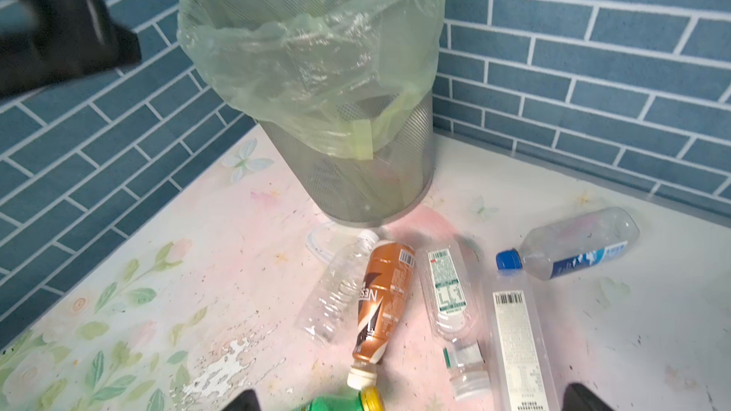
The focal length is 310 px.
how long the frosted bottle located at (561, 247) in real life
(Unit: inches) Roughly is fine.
7 inches.
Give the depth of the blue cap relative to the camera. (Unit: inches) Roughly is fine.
15 inches.
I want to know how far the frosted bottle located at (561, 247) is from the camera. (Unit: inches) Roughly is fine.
14 inches.
